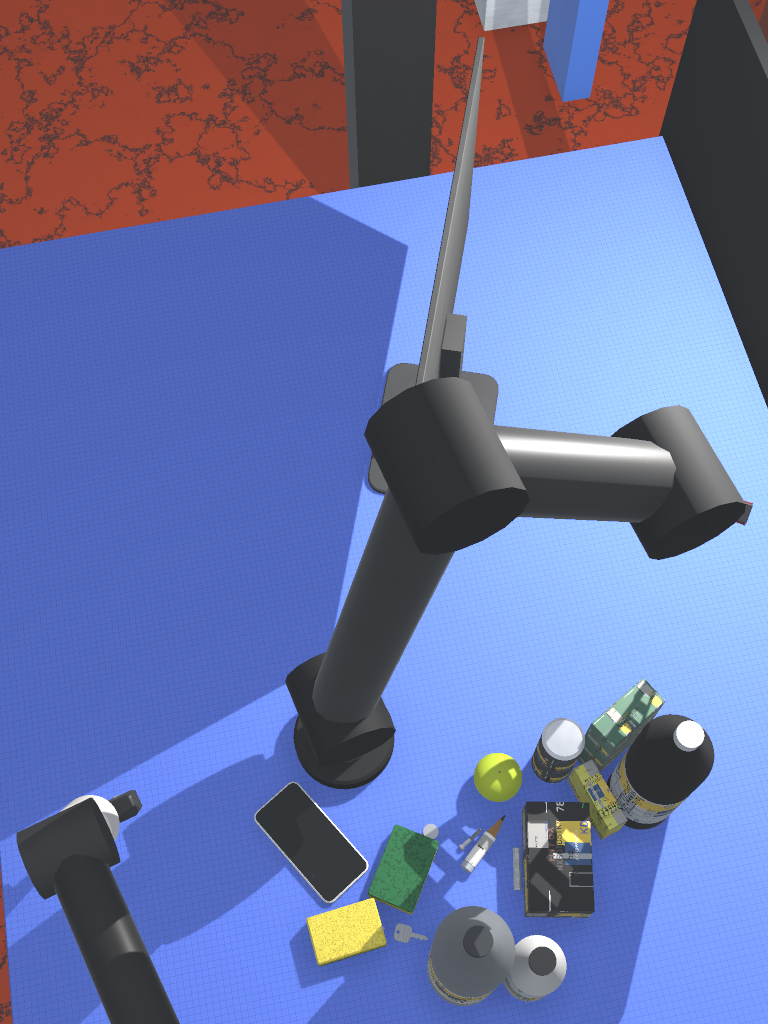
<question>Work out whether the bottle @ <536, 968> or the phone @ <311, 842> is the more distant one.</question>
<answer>The phone</answer>
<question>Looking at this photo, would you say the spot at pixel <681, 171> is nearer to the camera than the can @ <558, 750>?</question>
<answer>No</answer>
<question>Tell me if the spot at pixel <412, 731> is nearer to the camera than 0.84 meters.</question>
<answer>No</answer>
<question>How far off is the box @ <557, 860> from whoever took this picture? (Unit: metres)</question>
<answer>Approximately 1.53 meters</answer>
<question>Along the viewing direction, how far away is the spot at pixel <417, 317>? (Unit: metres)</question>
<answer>Approximately 1.94 meters</answer>
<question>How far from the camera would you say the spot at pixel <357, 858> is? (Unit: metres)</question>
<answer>Approximately 1.59 meters</answer>
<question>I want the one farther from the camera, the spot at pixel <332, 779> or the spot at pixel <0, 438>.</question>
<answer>The spot at pixel <0, 438></answer>
